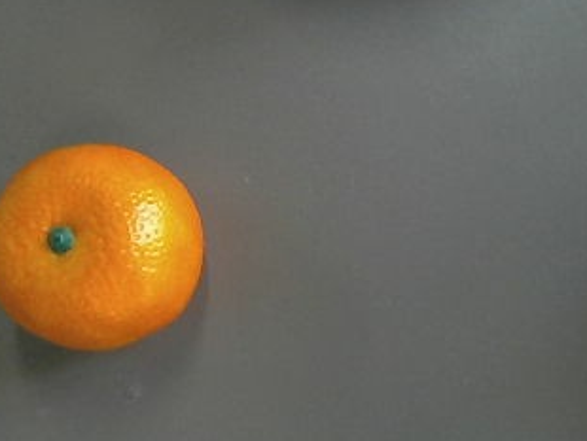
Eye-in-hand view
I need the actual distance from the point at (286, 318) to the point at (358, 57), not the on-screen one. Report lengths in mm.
106 mm
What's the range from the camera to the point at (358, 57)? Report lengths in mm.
346 mm
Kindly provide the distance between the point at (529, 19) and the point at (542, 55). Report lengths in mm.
16 mm
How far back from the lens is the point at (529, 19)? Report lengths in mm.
337 mm
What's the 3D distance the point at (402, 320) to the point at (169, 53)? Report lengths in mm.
142 mm
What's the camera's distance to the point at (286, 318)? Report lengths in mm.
334 mm
